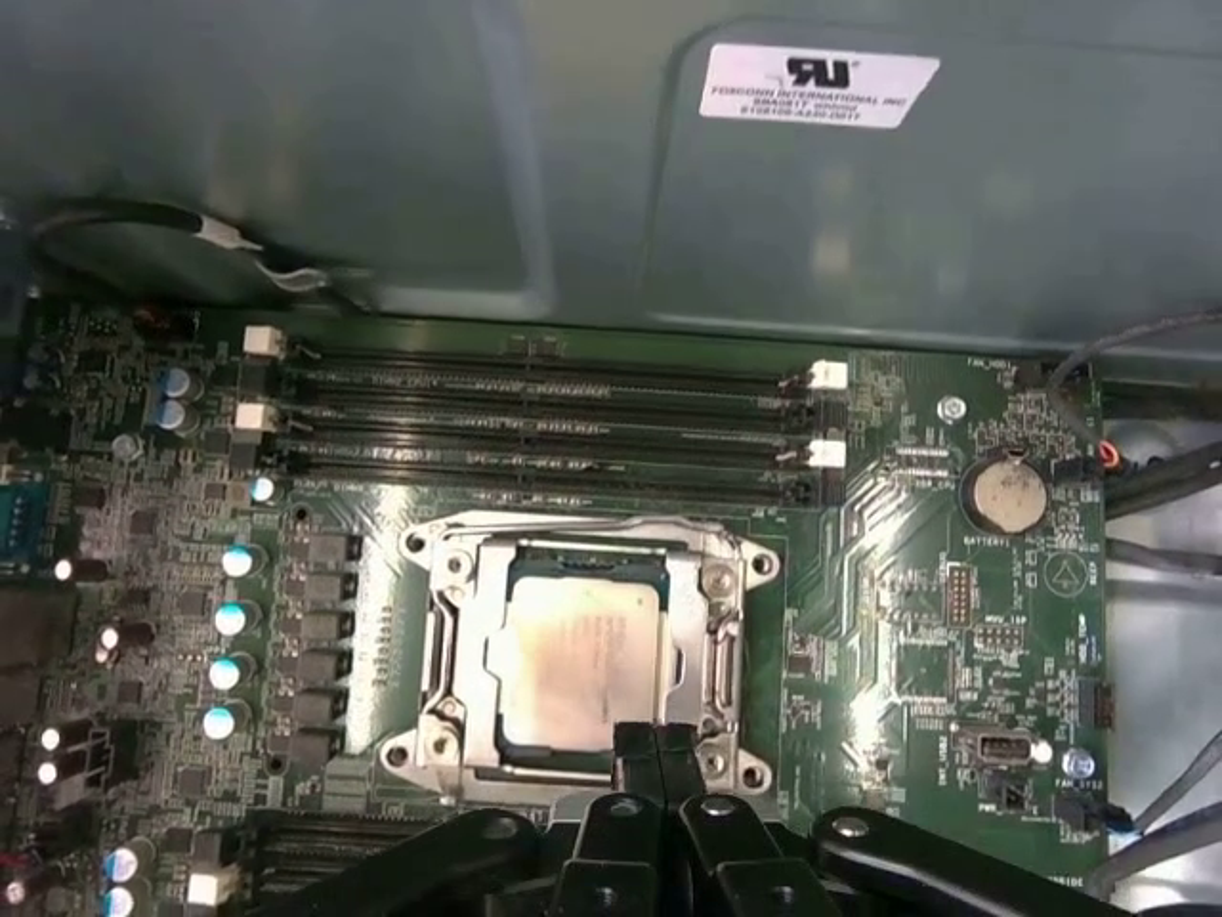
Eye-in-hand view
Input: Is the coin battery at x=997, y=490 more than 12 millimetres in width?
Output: yes
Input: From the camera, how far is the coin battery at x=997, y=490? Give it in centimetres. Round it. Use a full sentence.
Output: The coin battery at x=997, y=490 appears at a camera distance of 20 centimetres.
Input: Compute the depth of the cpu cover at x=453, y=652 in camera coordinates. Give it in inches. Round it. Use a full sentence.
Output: The estimated depth of the cpu cover at x=453, y=652 from the camera is 8 inches.
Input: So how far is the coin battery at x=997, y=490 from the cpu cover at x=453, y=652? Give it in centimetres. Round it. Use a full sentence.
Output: From the coin battery at x=997, y=490 to the cpu cover at x=453, y=652 it is 15 centimetres.
